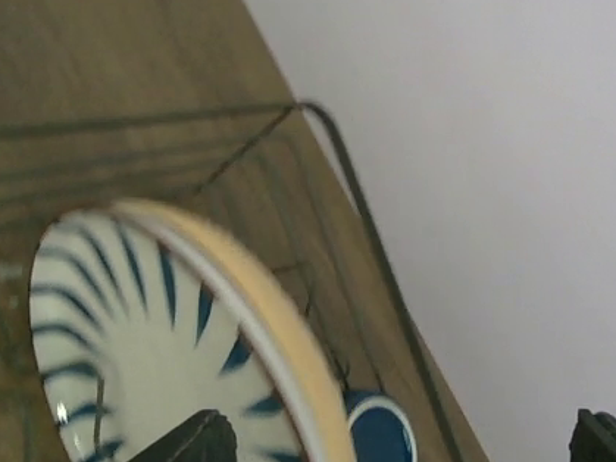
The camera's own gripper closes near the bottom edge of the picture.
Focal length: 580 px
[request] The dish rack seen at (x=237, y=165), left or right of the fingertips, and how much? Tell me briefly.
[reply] It's 5.2 inches left.
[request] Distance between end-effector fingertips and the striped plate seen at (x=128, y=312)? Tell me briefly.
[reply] approx 7.7 inches
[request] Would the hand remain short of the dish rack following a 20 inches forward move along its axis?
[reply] No.
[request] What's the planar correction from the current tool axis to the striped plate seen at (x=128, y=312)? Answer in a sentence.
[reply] It's 4.7 inches left and 2.5 inches down in the gripper's frame.
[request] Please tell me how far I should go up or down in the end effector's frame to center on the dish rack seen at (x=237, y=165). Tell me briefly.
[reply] Go 2.7 inches down.
